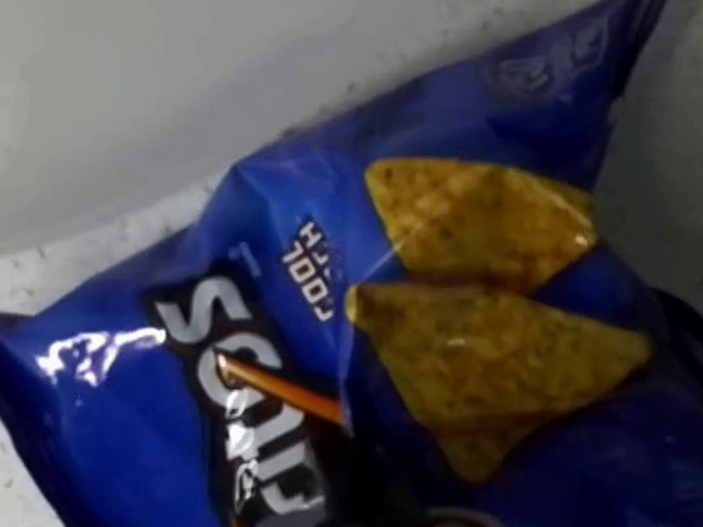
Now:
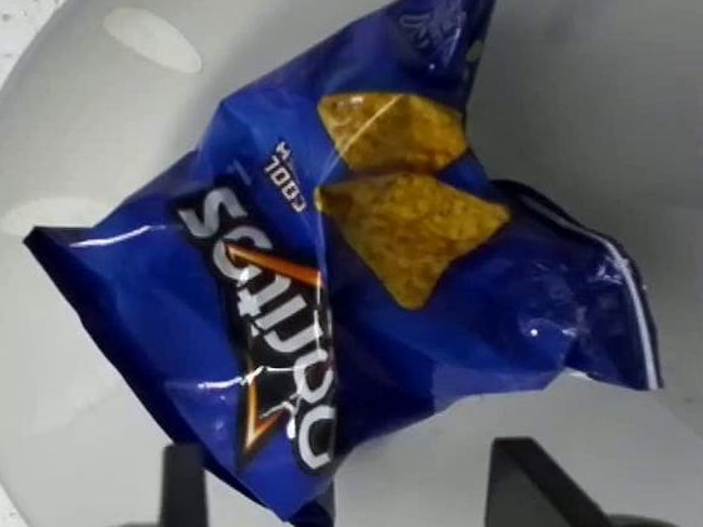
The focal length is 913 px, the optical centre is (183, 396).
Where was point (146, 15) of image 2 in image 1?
out of view
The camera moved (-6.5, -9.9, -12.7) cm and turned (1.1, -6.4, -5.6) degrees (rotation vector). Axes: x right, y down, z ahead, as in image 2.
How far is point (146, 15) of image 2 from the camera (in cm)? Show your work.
In image 1: out of view, so can't triangulate
Estimated depth ≈ 21.2 cm
